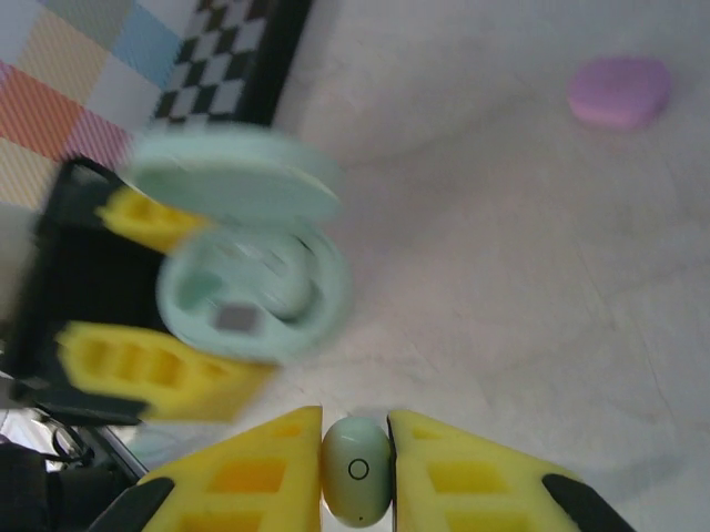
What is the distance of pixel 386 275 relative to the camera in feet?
1.178

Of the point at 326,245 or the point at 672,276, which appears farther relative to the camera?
the point at 672,276

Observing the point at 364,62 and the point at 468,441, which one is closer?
the point at 468,441

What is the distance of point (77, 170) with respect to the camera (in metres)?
0.169

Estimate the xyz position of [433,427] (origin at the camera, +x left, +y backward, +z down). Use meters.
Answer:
(-0.016, -0.081, 0.030)

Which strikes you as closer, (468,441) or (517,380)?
(468,441)

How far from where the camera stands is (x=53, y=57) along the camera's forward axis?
574mm

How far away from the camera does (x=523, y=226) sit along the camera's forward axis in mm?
311

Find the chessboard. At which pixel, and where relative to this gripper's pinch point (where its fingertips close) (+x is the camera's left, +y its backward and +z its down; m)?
(239,55), offset (0.128, -0.404, -0.278)

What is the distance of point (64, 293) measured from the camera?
15.3 centimetres

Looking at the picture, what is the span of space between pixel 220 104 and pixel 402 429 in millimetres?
487

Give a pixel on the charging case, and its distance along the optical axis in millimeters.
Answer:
[250,294], 120 millimeters

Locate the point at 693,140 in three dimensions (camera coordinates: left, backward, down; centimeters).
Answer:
(-21.5, -27.0, -8.0)

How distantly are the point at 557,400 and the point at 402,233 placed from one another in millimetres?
169

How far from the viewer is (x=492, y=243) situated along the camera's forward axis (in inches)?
12.60

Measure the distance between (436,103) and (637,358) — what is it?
253 millimetres

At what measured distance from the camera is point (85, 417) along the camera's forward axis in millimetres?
133

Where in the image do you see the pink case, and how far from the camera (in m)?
[619,91], 0.277 m

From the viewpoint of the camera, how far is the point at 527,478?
6.2cm

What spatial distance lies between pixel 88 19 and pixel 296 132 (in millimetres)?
381
